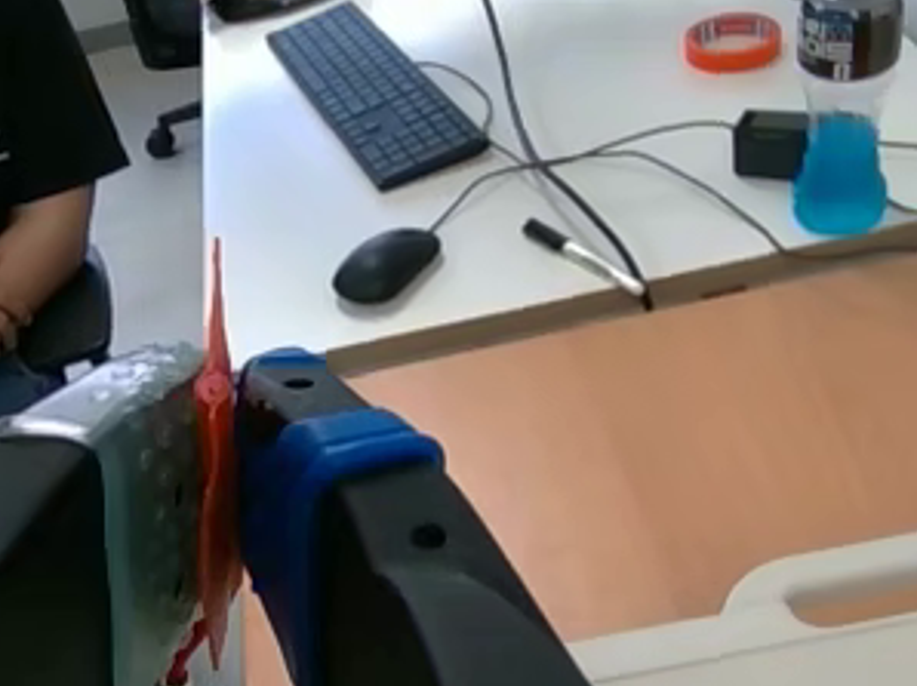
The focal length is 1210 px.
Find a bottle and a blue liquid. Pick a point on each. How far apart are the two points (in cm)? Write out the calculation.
Bottle: at (856, 13), depth: about 81.9 cm
Blue liquid: at (841, 189), depth: about 92.7 cm
Difference across the image: about 10.9 cm
Depth difference = 92.7 - 81.9 = 10.8 cm
Total distance = sqrt(difference across the image^2 + depth difference^2) = sqrt(10.9^2 + 10.8^2) = 15.3 cm
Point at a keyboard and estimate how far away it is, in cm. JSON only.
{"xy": [392, 115], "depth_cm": 120.0}
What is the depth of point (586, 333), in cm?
91.8
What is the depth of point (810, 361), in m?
0.847
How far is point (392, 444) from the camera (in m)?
0.104
